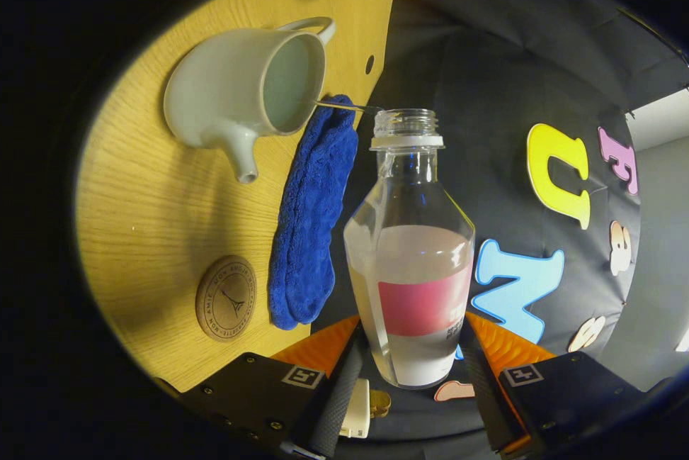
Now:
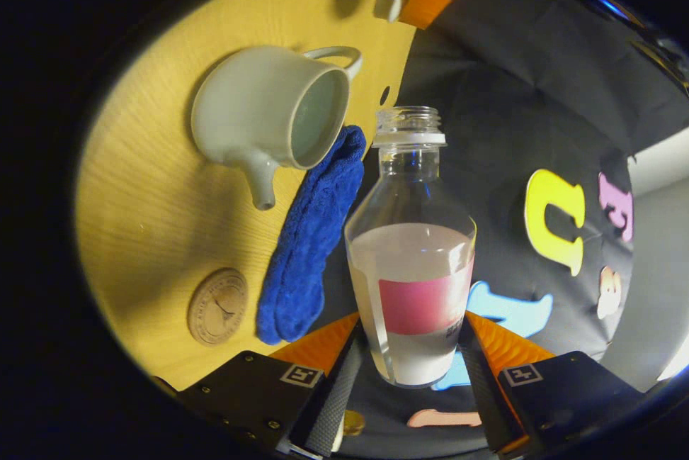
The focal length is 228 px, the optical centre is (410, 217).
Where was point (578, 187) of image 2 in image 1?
[579, 140]
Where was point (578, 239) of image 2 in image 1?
[584, 192]
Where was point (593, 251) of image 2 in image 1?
[600, 204]
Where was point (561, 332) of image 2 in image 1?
[576, 291]
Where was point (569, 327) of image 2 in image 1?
[583, 285]
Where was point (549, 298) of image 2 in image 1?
[560, 254]
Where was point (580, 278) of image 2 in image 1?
[589, 232]
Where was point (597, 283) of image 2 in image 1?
[607, 237]
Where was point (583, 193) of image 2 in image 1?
[585, 147]
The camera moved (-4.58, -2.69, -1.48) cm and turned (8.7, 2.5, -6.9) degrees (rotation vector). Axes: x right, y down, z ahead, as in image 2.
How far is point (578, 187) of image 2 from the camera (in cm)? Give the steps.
Same point in image 1: (579, 140)
Lens distortion: too large to triangulate
Depth ≈ 61.9 cm
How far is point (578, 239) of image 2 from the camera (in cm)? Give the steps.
Same point in image 1: (584, 192)
Lens distortion: too large to triangulate
Depth ≈ 60.3 cm
